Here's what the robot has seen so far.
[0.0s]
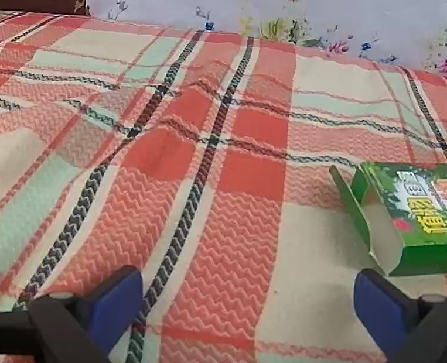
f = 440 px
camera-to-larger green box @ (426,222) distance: 0.17 m
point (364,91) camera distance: 0.31 m
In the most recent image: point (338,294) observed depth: 0.16 m
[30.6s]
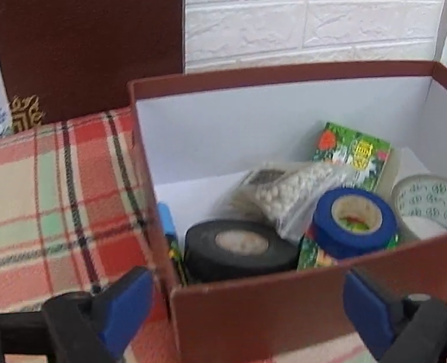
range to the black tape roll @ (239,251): 0.28 m
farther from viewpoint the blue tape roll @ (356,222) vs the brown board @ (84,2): The brown board
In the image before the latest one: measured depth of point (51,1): 0.42 m
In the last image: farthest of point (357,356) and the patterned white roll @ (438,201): The patterned white roll @ (438,201)
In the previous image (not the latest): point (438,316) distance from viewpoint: 0.08 m
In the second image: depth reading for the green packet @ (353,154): 0.35 m
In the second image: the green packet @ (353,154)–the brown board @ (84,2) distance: 0.30 m
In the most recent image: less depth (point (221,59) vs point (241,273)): Point (241,273)
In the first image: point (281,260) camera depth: 0.17 m
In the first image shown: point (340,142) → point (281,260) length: 0.10 m
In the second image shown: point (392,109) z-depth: 0.39 m
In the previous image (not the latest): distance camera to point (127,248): 0.16 m
